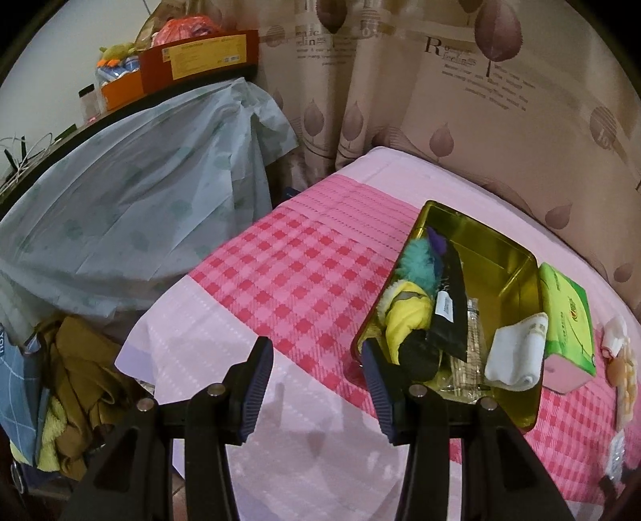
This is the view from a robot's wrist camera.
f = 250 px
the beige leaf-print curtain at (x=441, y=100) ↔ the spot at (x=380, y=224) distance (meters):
0.35
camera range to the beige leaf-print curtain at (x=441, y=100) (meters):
0.38
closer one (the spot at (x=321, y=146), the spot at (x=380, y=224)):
spot at (x=380, y=224)
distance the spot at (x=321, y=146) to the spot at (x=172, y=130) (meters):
0.39
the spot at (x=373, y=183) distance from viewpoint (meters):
0.41
